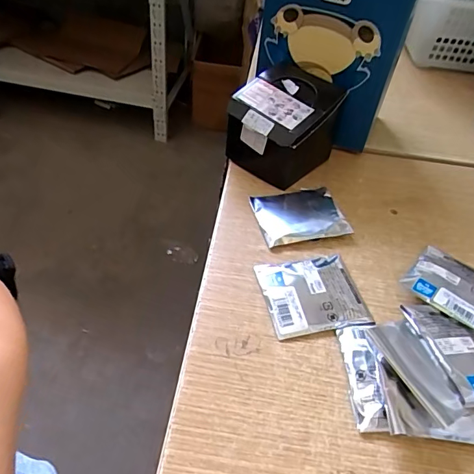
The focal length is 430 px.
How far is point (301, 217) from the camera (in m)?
0.40
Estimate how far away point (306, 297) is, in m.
0.33
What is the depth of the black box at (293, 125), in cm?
43.8
